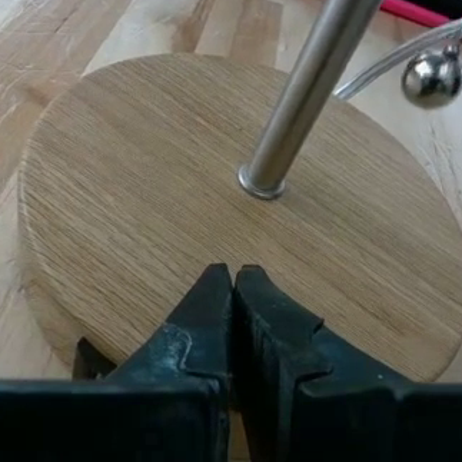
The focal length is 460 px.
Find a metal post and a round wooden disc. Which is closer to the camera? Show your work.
Metal post: at (343, 32), depth ≈ 10.6 cm
Round wooden disc: at (139, 212), depth ≈ 13.3 cm
Depths: 10.6 < 13.3
Closer: metal post
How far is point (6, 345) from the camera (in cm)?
11.8
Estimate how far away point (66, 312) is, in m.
0.112
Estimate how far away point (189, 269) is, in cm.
11.9
